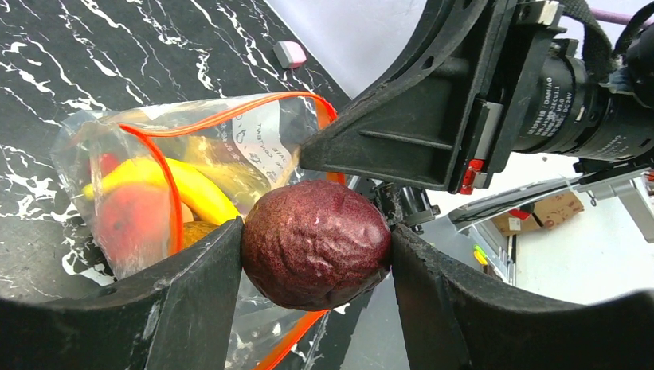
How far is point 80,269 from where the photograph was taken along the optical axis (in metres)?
0.32

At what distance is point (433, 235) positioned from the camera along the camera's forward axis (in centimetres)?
74.0

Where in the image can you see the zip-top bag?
[252,145]

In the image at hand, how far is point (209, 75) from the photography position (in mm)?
492

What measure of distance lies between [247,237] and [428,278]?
0.07 metres

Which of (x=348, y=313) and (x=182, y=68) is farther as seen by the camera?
(x=348, y=313)

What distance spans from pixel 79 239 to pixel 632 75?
1.417 feet

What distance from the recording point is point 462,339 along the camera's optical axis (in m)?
0.07

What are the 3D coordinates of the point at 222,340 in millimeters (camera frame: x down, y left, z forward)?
(53, 35, 116)

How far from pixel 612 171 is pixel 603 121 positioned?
31.1cm

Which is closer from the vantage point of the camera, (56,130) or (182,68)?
(56,130)

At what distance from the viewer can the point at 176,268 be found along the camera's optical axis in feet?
0.30

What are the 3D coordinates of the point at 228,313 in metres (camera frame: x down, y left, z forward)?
(0.046, 0.035, 0.121)

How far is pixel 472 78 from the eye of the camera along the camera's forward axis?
16.4cm

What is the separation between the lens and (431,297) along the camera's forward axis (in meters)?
0.09

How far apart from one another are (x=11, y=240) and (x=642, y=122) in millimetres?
466

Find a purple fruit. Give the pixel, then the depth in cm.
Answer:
[316, 240], 12.1 cm

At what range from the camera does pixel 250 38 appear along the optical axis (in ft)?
1.88

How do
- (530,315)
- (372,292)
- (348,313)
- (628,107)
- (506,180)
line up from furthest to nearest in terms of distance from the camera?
(506,180)
(372,292)
(348,313)
(628,107)
(530,315)
